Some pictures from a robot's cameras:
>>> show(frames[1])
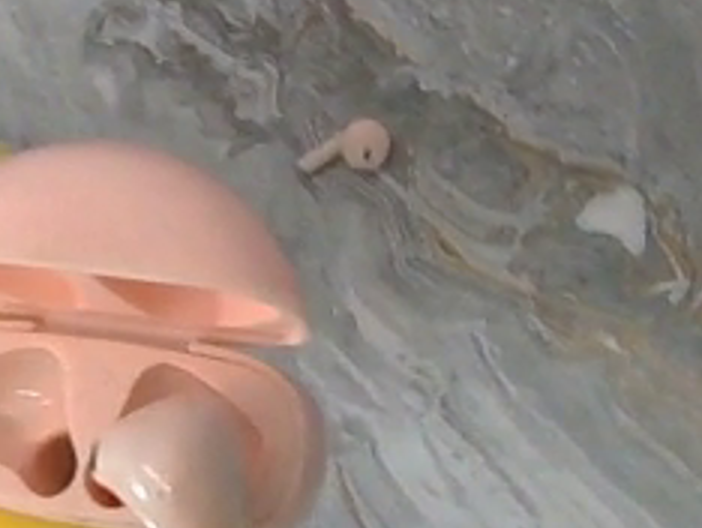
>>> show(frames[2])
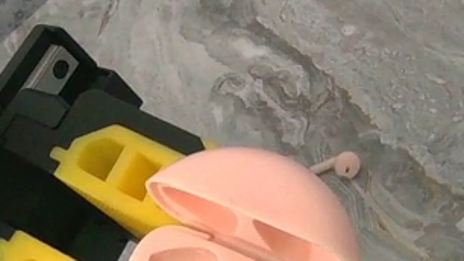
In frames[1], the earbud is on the left.
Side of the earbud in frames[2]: right.
